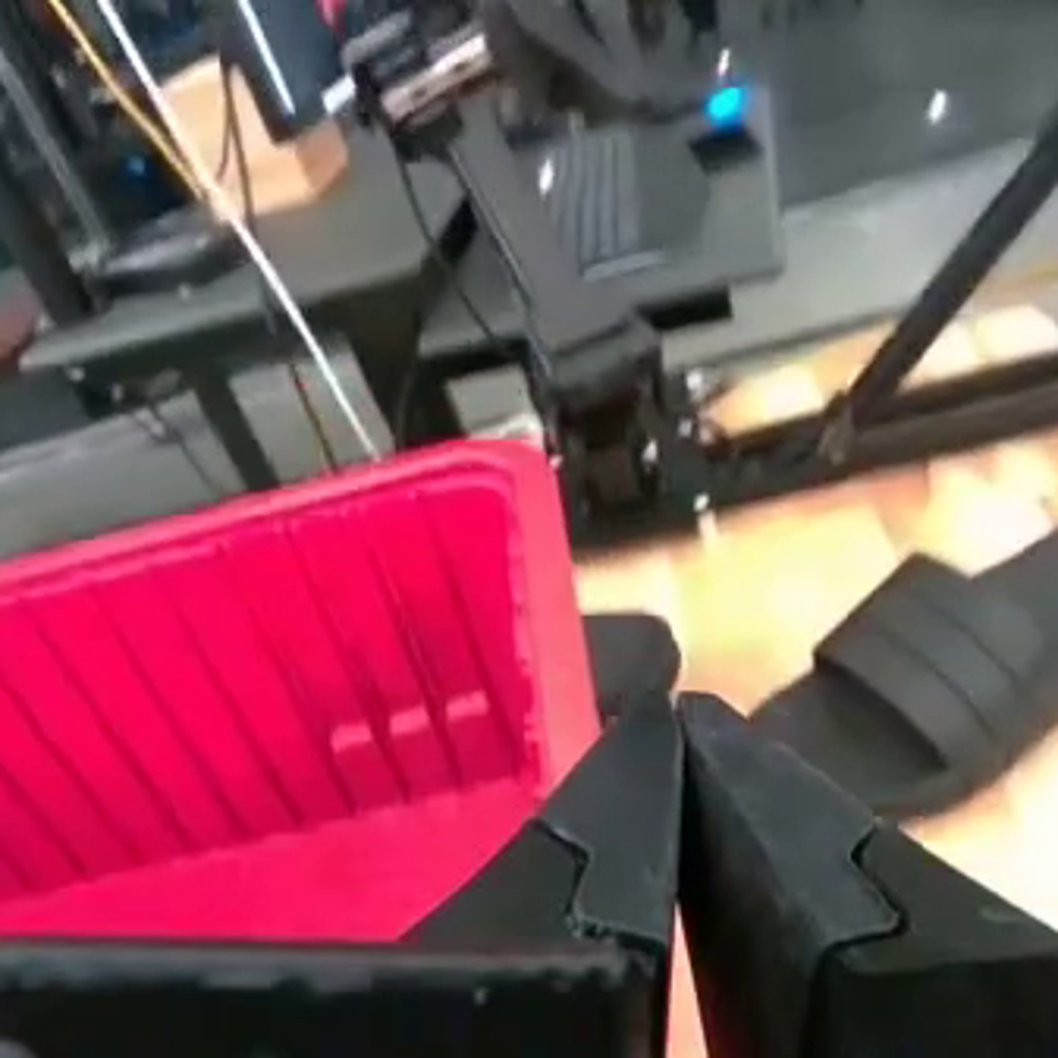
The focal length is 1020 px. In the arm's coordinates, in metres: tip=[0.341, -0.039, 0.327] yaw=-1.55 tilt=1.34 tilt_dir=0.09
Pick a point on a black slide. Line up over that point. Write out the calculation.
Black slide: pixel (965, 660)
Spot straight below the gripper: below the image
Offset right in the image: about 0.104 m
Offset up in the image: about 0.299 m
Image right, in the arm's axes = (cos(yaw), sin(yaw)) = (cos(-1.55), sin(-1.55)) = (0.021, -1.000)
Image up, in the arm's axes = (-sin(yaw), cos(yaw)) = (1.000, 0.021)
Move = offset right * image right + offset up * image up = 0.104 * (0.021, -1.000) + 0.299 * (1.000, 0.021) = (0.301, -0.098) m
Goal = tip + move = (0.341, -0.039) + (0.301, -0.098) = (0.642, -0.137) m
Distance to move = sqrt(0.301^2 + (-0.098)^2) = 0.317 m
Lined up before moving (within 0.02 m)? 0.317 >= 0.02, so no
